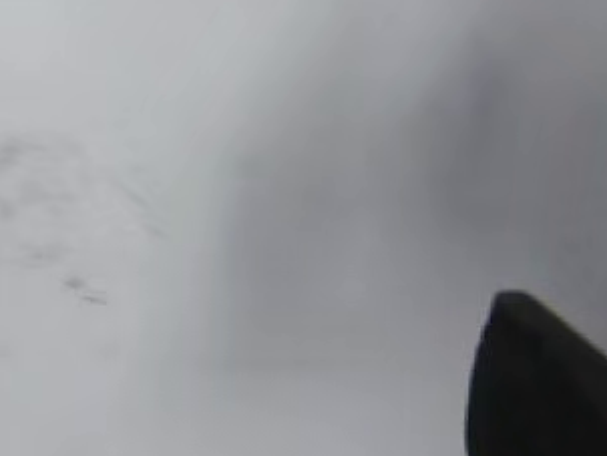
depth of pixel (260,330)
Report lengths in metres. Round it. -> About 0.25 metres from the camera.
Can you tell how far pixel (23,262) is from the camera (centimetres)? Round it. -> 24 centimetres.
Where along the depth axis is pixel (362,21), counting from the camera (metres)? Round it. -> Close to 0.23 metres.
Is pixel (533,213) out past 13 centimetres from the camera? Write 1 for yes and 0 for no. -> 1
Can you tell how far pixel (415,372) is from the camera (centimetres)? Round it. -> Approximately 25 centimetres.
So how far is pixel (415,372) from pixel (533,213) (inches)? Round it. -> Just about 2 inches.
